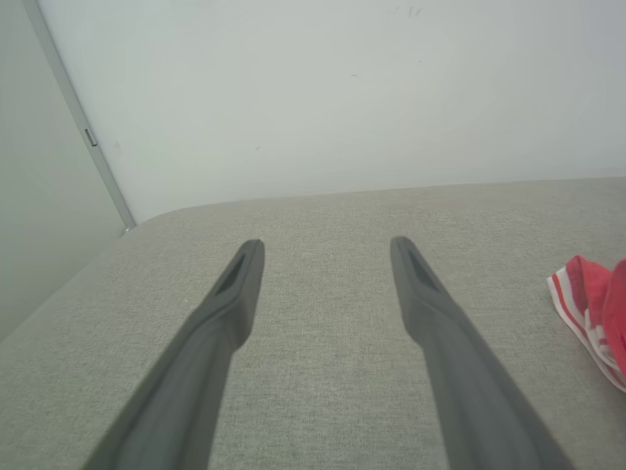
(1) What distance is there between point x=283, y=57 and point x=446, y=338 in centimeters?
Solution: 62.5 cm
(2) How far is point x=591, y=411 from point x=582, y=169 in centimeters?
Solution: 61.8 cm
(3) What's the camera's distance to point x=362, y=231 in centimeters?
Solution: 38.0 cm
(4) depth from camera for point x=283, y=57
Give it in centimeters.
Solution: 58.1 cm
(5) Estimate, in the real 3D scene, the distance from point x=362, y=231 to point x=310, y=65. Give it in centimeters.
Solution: 37.3 cm
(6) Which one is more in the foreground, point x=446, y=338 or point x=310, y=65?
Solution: point x=446, y=338
